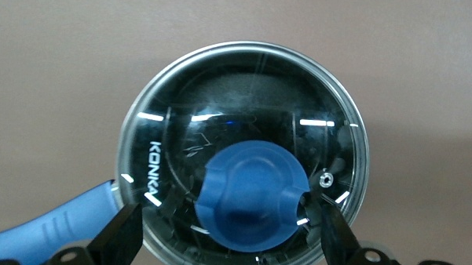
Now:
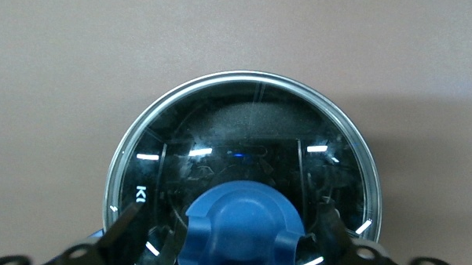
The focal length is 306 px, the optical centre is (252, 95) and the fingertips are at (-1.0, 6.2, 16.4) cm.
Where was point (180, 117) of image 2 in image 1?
[183, 82]
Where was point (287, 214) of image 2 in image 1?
[295, 171]
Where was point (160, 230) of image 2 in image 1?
[164, 184]
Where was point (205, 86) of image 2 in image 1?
[216, 54]
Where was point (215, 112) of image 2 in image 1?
[217, 80]
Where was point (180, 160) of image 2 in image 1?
[182, 123]
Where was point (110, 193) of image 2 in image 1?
[123, 147]
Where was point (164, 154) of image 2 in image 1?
[168, 116]
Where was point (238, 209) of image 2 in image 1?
[251, 165]
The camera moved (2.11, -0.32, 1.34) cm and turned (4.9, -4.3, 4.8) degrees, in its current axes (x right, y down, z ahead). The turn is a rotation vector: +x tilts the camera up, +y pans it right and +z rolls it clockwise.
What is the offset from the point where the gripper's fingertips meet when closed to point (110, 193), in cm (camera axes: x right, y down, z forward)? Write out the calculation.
Same point in image 1: (123, 147)
Lens distortion: small
Without the rotation = (123, 147) rotated by (-4.9, 4.3, -4.8) degrees = (153, 182)
Shift in x = 153 - 110 = 43 px
Pixels from centre = 153 - 252 = -99 px
Depth = (focal length * move right - pixels from centre * move ahead) / shift = (306 * 2.11 - (-99) * 1.34) / 43 = (645.66 - (-132.66)) / 43 = 778.32 / 43 = 18.1 cm
Right of the camera = (x - centre x) * depth / focal length = (110 - 252) * 18.1 / 306 = -8.4 cm
Down from the camera = (y - centre y) * depth / focal length = (193 - 95) * 18.1 / 306 = 5.8 cm
From the fingertips = (right, down, depth) - fingertips = (-8.4, 5.8, 18.1) - (-1.0, 6.2, 16.4) = (-7.4, -0.4, 1.7) cm
Between the fingers? no
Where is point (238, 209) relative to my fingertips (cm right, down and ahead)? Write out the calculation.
Same point in image 1: (251, 165)
Lens distortion: small
Without the rotation = (251, 165) rotated by (-4.9, 4.3, -4.8) degrees = (281, 192)
Shift in x = 281 - 238 = 43 px
Pixels from centre = 281 - 252 = 29 px
Depth = (focal length * move right - pixels from centre * move ahead) / shift = (306 * 2.11 - 29 * 1.34) / 43 = (645.66 - 38.86) / 43 = 606.8 / 43 = 14.1 cm
Right of the camera = (x - centre x) * depth / focal length = (238 - 252) * 14.1 / 306 = -0.6 cm
Down from the camera = (y - centre y) * depth / focal length = (209 - 95) * 14.1 / 306 = 5.3 cm
From the fingertips = (right, down, depth) - fingertips = (-0.6, 5.3, 14.1) - (-1.0, 6.2, 16.4) = (0.4, -0.9, -2.3) cm
Between the fingers? maybe
